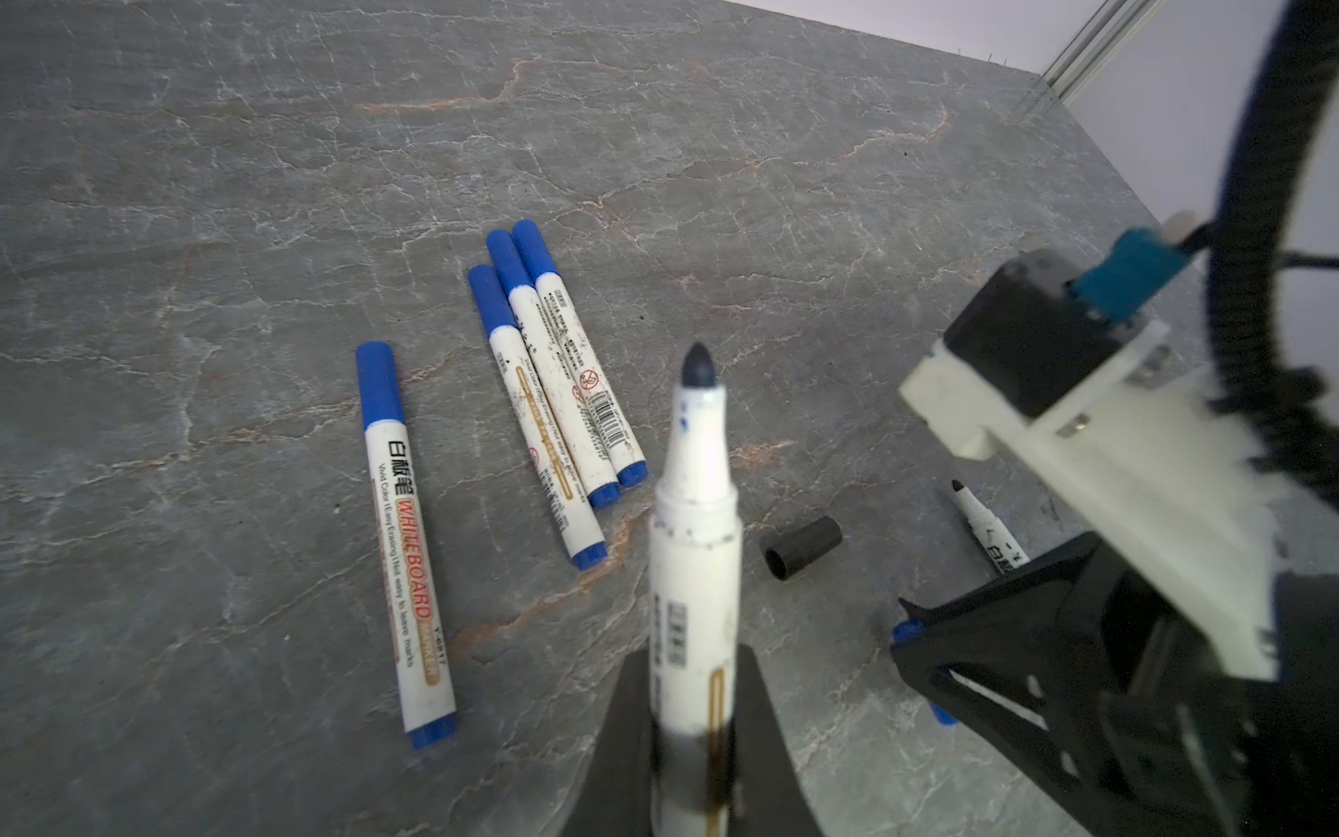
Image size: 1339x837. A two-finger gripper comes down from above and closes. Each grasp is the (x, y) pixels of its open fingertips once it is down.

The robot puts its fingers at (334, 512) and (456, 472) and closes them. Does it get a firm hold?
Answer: Yes

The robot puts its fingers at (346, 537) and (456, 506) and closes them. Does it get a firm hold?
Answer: Yes

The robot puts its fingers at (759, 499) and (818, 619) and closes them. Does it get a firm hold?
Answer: Yes

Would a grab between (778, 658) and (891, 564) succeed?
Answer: No

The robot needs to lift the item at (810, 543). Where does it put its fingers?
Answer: [[778, 510], [823, 588]]

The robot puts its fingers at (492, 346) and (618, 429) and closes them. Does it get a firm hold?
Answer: No

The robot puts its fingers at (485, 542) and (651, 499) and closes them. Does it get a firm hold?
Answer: No

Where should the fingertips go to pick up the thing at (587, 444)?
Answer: [[479, 398], [612, 359]]

